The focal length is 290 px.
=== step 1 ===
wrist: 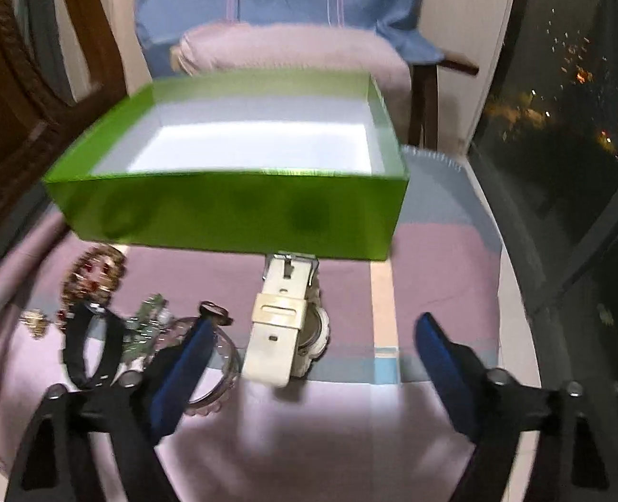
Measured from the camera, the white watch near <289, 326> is 11.5 cm away.
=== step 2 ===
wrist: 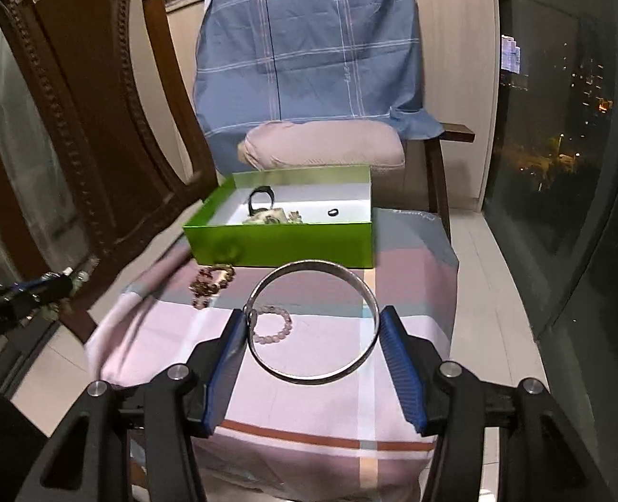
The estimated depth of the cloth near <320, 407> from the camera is 24.8 cm.
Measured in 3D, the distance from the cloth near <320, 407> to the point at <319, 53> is 118.6 cm.
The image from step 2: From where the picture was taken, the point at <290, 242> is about 39.2 cm away.
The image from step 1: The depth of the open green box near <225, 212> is 17.7 cm.
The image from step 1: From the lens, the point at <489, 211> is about 90.6 cm away.
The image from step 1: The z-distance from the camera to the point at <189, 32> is 39.3 cm.
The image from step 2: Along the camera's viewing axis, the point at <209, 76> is 104.3 cm out.
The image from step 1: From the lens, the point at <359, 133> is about 31.4 cm away.
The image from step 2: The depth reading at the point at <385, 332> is 11.4 cm.
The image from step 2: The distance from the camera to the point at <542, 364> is 60.8 cm.
